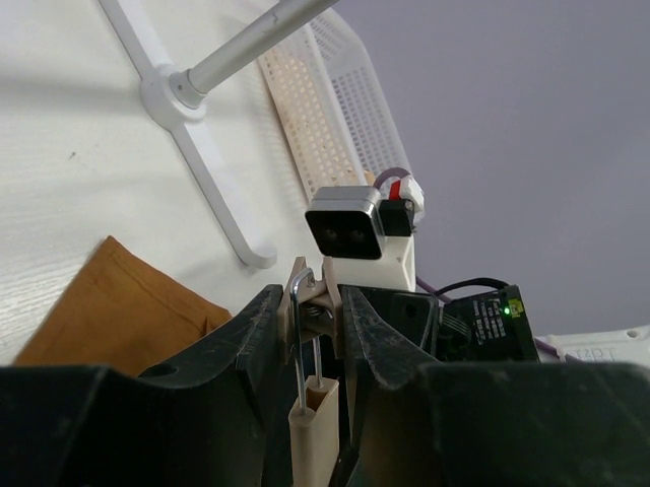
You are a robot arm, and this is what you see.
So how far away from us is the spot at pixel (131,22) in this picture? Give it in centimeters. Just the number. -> 35.1
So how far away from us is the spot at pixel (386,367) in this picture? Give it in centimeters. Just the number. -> 7.3
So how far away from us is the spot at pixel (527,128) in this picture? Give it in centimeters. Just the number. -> 69.9
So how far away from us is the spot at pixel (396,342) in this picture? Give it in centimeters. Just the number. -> 9.0
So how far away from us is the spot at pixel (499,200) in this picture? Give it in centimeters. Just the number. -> 74.5
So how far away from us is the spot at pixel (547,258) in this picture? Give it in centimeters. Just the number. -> 73.3
